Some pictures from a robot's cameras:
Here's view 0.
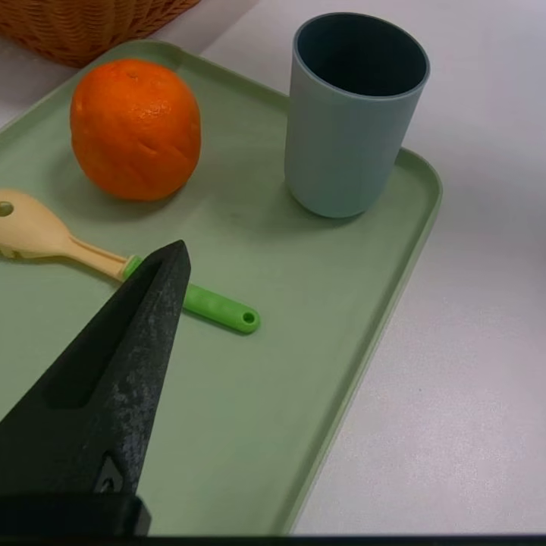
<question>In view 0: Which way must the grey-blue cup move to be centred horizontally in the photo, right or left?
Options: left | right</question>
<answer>left</answer>
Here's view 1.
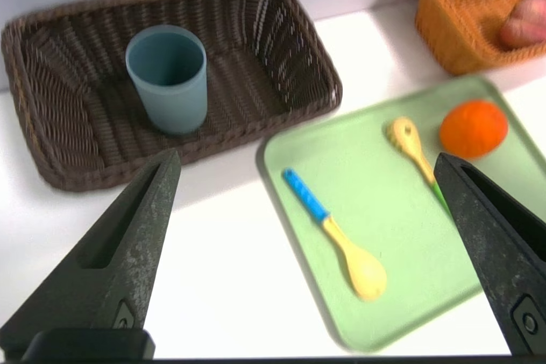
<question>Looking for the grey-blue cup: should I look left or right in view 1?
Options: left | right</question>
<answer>left</answer>
